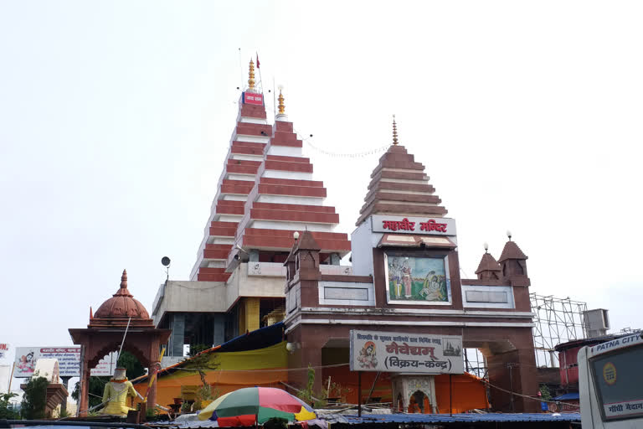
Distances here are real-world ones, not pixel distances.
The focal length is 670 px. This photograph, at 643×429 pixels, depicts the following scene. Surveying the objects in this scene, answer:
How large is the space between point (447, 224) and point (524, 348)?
6.37 metres

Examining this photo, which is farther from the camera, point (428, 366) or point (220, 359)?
point (220, 359)

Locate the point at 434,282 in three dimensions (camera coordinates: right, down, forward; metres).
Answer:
(4.95, 2.98, 29.23)

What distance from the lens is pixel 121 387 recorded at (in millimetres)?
20562

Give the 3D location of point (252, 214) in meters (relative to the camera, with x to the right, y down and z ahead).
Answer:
(-4.47, -0.03, 43.41)

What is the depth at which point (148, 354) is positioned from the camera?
1001 inches

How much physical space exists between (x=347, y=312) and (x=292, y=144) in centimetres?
2182

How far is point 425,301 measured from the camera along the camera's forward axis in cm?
2889

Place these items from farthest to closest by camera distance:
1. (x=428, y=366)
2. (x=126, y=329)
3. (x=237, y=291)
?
(x=237, y=291) → (x=126, y=329) → (x=428, y=366)

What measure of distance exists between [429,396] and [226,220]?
26561 mm

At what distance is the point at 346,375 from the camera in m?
30.5

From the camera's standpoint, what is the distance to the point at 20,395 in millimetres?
39250

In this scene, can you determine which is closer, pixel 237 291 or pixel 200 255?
pixel 237 291

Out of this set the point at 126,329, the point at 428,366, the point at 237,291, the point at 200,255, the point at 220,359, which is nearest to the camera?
the point at 428,366

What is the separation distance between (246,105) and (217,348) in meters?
31.9

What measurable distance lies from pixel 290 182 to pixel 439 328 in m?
19.8

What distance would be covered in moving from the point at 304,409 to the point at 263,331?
44.5ft

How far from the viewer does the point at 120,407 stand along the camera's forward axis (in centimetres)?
2031

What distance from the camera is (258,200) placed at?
44469mm

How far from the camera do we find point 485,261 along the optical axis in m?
34.1

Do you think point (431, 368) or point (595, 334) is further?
point (595, 334)

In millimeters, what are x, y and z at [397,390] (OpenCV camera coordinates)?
(3205, 7419, 28359)

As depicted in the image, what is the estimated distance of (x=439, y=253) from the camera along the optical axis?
29.5m
